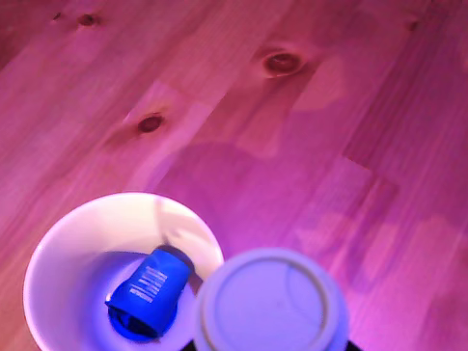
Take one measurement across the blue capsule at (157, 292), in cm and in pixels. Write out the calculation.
Real size ~ 5.4 cm
Endpoints: (119, 333), (189, 260)
Apparent size = sqrt((189 - 119)**2 + (333 - 260)**2) = 101 px
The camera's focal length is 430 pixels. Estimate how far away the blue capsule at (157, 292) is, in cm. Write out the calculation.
Depth = focal length * real size / apparent size = 430 * 5.4 / 101 = 23.0 cm
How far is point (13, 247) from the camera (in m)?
0.260
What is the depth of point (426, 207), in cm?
29.1
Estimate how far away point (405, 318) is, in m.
0.264
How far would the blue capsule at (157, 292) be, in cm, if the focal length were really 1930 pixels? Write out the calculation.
Depth = focal length * real size / apparent size = 1930 * 5.4 / 101 = 103.2 cm
